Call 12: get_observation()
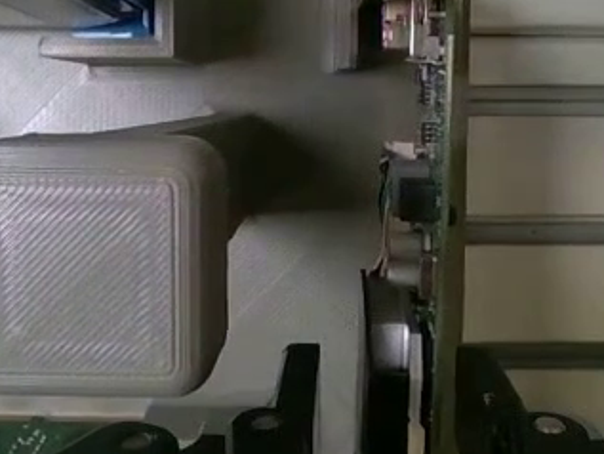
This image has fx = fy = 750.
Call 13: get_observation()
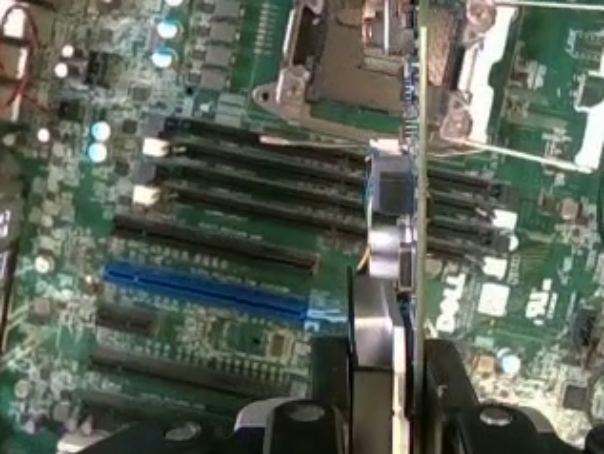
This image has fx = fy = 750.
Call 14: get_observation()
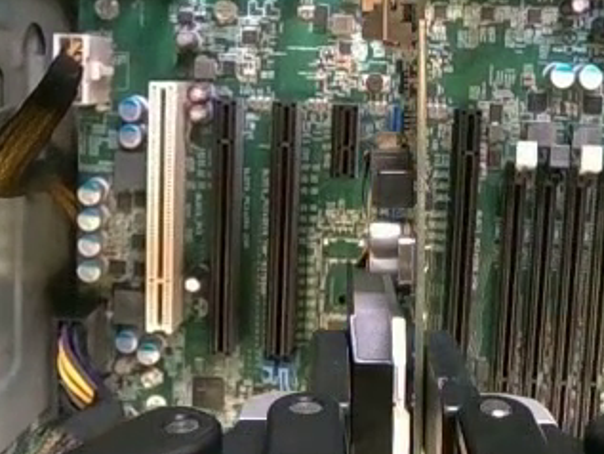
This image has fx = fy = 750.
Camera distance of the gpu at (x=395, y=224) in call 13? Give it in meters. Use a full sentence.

The distance between the camera and the gpu at (x=395, y=224) in call 13 comes out to 0.149 metres.

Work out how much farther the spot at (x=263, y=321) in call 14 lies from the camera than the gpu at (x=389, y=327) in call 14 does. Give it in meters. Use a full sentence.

Relative to the camera, the spot at (x=263, y=321) in call 14 is deeper than the gpu at (x=389, y=327) in call 14 by 0.129 metres.

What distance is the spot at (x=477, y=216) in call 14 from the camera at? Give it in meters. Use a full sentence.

The distance from the camera to the spot at (x=477, y=216) in call 14 is 0.258 metres.

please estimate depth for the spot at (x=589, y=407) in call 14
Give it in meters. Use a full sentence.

The distance between the camera and the spot at (x=589, y=407) in call 14 comes out to 0.262 metres.

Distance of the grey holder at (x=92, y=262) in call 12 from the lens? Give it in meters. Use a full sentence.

From the lens, the grey holder at (x=92, y=262) in call 12 is about 0.082 metres away.

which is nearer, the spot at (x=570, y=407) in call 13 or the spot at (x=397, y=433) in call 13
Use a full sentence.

The spot at (x=570, y=407) in call 13 and the spot at (x=397, y=433) in call 13 differ in depth, and the closer of them is the spot at (x=397, y=433) in call 13.

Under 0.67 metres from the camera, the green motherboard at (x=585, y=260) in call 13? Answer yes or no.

Yes

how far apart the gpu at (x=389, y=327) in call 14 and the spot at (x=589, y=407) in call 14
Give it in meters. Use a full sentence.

Measured point to point, the gpu at (x=389, y=327) in call 14 and the spot at (x=589, y=407) in call 14 are 0.152 metres apart.

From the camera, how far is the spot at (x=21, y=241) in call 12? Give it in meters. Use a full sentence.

The distance from the camera to the spot at (x=21, y=241) in call 12 is 0.081 metres.

